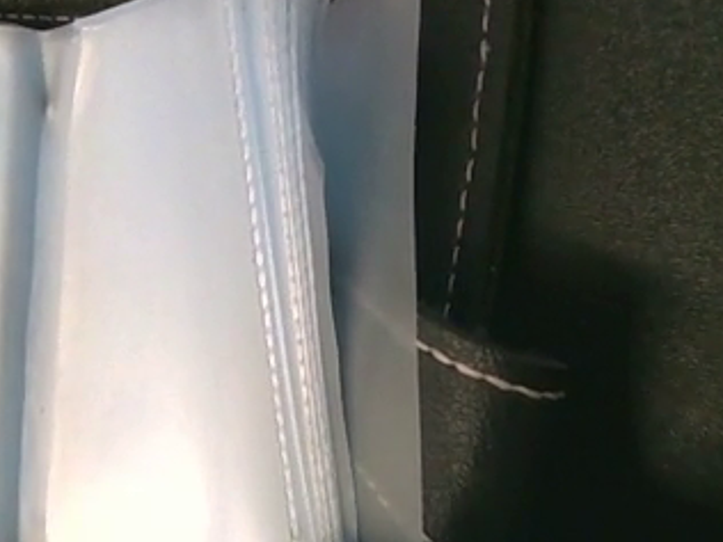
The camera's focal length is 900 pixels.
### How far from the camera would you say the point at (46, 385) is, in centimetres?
12.6 centimetres

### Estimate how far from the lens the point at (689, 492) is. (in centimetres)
8.0 centimetres

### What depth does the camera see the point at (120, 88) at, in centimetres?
11.0 centimetres

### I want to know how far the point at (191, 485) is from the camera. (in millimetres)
101 millimetres

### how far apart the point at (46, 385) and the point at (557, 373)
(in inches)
3.0 inches

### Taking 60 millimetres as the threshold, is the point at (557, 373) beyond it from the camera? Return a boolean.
true

